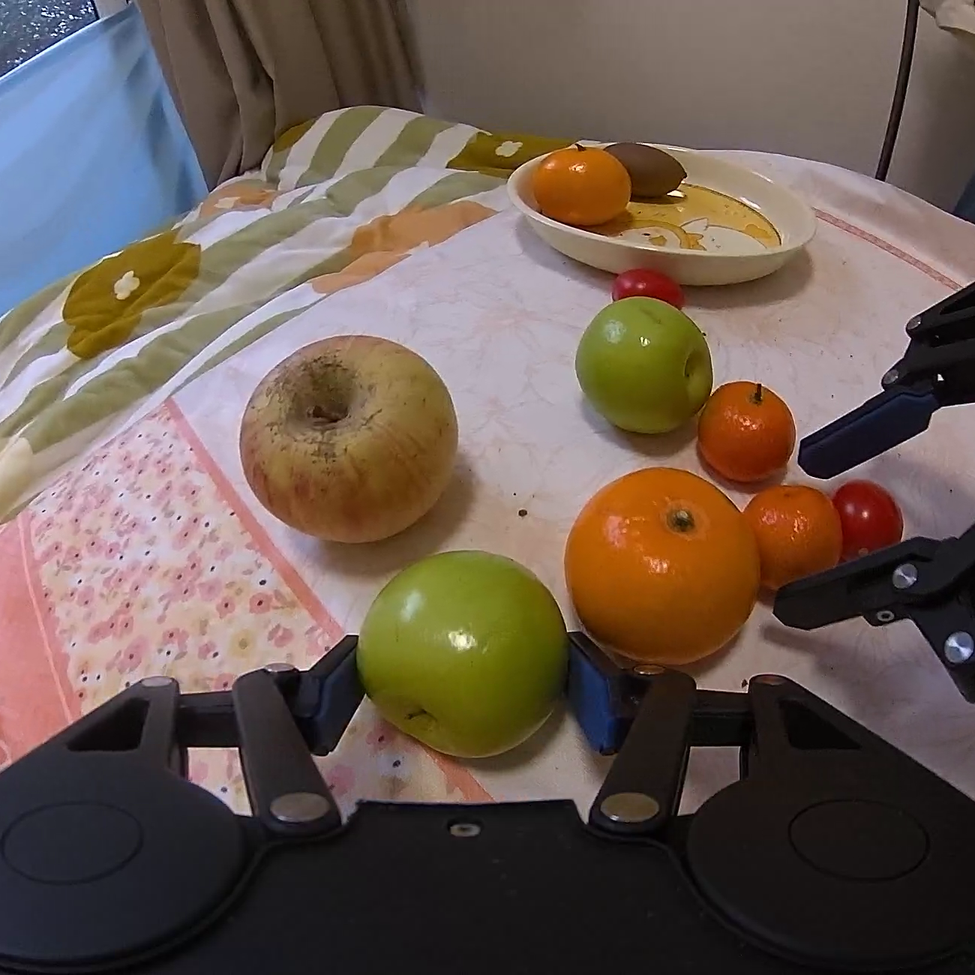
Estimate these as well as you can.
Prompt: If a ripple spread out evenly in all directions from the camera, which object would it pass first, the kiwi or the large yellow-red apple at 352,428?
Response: the large yellow-red apple

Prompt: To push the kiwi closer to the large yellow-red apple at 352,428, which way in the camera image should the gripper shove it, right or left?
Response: left

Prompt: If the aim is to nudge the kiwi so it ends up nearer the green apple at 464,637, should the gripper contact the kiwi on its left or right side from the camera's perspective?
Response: right

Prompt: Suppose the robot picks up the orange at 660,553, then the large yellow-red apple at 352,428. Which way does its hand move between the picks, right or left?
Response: left

